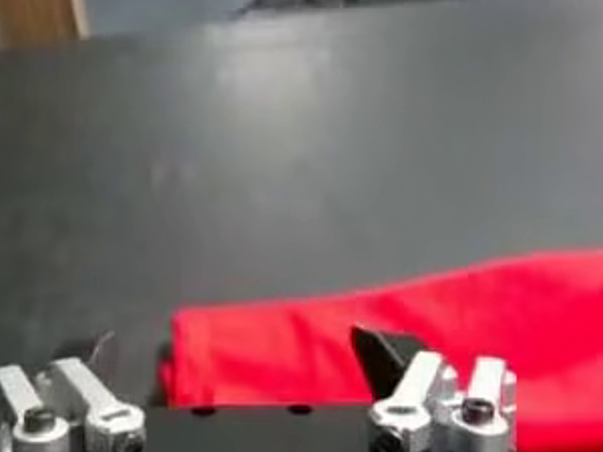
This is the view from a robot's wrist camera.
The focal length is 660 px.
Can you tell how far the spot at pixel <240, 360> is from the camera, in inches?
12 in.
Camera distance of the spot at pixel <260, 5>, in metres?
2.63 m.
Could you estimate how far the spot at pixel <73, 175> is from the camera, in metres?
0.42 m.
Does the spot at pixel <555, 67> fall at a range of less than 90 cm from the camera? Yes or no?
Yes.
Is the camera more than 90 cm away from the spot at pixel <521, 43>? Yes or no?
No.
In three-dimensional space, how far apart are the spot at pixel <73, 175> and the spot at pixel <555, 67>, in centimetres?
38 cm.
